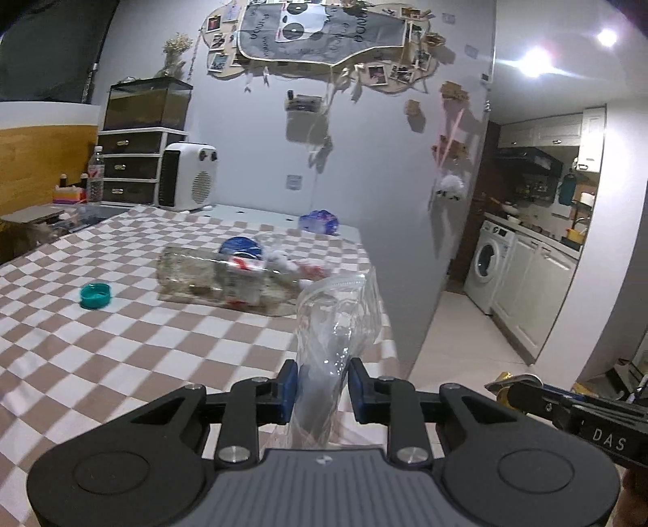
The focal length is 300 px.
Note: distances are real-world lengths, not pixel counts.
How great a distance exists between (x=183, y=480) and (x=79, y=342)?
1.068 ft

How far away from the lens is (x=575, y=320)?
1.383 metres

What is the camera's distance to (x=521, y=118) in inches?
82.36

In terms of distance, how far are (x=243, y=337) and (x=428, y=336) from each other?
1.907m

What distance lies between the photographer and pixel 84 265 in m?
0.431

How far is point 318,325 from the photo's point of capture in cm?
14.1

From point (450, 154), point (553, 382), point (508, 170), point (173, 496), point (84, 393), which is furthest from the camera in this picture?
point (508, 170)

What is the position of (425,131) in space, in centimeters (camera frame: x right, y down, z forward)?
(37.7, -61.2, 95.6)

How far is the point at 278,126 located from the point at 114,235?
0.713 meters

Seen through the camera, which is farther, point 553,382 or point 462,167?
point 553,382

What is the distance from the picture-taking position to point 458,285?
10.439 ft

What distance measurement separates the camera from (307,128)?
3.252 feet

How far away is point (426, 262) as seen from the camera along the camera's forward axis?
116.2 centimetres

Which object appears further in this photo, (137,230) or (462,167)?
(462,167)

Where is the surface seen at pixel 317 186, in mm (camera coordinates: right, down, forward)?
(-23, -411, 1081)

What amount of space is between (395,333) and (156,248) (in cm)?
102.9

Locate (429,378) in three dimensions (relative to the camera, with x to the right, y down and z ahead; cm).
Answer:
(59.9, 45.6, 159.3)

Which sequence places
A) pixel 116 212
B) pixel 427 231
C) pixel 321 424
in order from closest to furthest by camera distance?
pixel 321 424, pixel 116 212, pixel 427 231

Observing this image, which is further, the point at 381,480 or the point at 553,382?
the point at 553,382

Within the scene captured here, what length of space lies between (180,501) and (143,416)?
0.041 m

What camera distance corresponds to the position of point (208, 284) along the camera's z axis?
39.5 centimetres

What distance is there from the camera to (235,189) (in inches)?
43.40

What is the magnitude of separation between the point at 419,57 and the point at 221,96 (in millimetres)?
777
